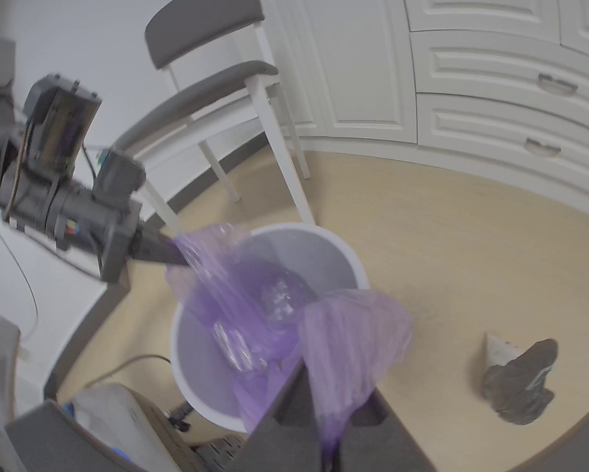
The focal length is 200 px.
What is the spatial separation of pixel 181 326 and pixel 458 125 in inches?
31.25

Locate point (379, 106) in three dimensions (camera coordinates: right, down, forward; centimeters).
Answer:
(28.0, -45.1, 59.3)

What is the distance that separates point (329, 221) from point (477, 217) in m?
0.425

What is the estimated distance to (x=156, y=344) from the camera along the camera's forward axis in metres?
0.508

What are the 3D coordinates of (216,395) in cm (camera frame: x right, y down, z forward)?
(-8.6, 16.1, 17.2)

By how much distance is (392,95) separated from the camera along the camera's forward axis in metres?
0.534

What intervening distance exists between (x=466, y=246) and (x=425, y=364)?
29.2cm

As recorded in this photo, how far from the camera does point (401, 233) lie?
0.478 m

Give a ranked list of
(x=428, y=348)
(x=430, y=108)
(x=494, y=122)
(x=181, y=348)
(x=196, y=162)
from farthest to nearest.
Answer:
1. (x=196, y=162)
2. (x=430, y=108)
3. (x=494, y=122)
4. (x=428, y=348)
5. (x=181, y=348)

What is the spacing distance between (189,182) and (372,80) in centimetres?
103.3

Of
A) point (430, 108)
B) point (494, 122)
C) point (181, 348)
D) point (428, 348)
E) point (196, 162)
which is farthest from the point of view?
point (196, 162)

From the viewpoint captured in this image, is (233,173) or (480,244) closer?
(480,244)

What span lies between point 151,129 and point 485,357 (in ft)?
2.373

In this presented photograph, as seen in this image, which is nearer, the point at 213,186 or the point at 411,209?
the point at 411,209

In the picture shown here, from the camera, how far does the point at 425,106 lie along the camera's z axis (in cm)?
48.2

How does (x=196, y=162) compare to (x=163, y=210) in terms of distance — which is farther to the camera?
(x=196, y=162)

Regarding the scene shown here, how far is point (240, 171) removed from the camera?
3.802 feet

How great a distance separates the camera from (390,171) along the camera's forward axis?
67.7cm

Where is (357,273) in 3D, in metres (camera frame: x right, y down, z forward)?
(0.058, 0.035, 0.181)

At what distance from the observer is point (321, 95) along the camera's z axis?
2.366 feet

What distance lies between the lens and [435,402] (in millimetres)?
218

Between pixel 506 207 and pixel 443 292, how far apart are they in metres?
0.361

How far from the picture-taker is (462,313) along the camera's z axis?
0.292 m
